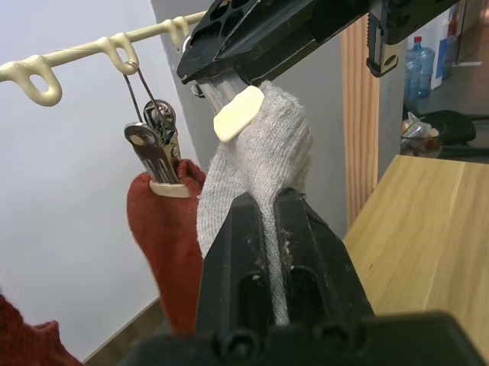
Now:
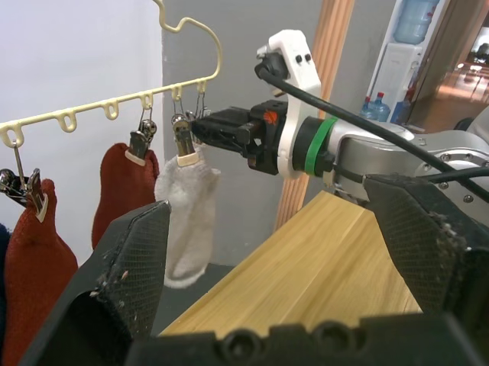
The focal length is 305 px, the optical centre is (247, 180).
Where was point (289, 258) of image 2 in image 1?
[386, 256]
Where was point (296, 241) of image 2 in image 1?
[386, 228]
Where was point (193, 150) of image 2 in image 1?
moved
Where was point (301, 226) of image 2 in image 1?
[386, 207]
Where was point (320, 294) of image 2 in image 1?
[455, 301]
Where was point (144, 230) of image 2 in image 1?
on the gripper
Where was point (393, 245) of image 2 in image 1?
on the gripper
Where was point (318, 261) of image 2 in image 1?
[429, 250]
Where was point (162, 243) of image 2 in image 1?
on the gripper
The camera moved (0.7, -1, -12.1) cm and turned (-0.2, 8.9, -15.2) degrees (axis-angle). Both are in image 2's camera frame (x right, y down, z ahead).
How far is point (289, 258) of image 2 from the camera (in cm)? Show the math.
Match in image 1: (386, 256)
Lens distortion: small
Corrected for the turn = (386, 256) rotated by (0.2, -8.9, 15.2) degrees = (310, 277)
Disparity in x = 310 - 289 = 21 px
Pixels from centre = 310 - 247 = 63 px
Depth = (focal length × move right - pixels from centre × move ahead) / disparity = (305 × 0.7 - 63 × (-12.1)) / 21 = (213.5 - (-762.3)) / 21 = 975.8 / 21 = 46.5 cm
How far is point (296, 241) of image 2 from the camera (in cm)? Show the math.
Match in image 1: (386, 228)
Lens distortion: small
Corrected for the turn = (386, 228) rotated by (0.2, -8.9, 15.2) degrees = (317, 251)
Disparity in x = 317 - 296 = 21 px
Pixels from centre = 317 - 247 = 70 px
Depth = (focal length × move right - pixels from centre × move ahead) / disparity = (305 × 0.7 - 70 × (-12.1)) / 21 = (213.5 - (-847)) / 21 = 1060.5 / 21 = 50.5 cm
